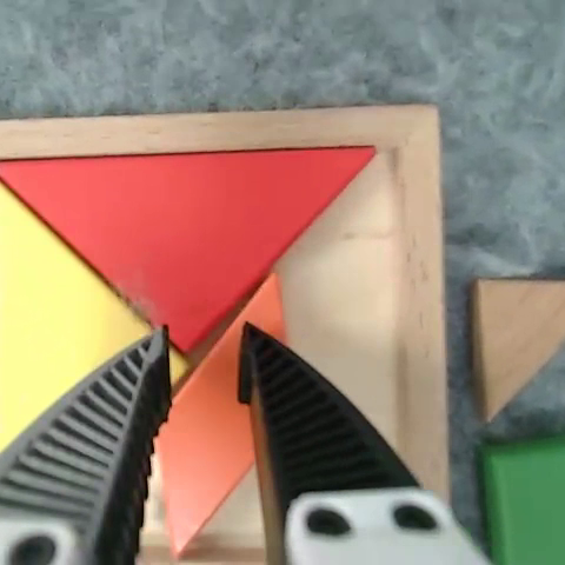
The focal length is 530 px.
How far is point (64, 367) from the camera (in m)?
0.13
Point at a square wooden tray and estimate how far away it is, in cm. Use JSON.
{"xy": [204, 128], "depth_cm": 13.5}
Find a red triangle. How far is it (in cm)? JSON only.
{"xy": [185, 230], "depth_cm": 13.3}
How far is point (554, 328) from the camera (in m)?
0.13
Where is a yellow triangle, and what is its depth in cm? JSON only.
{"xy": [51, 324], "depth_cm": 13.4}
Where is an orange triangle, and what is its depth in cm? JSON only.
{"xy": [217, 437], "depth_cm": 13.1}
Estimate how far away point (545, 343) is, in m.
0.13
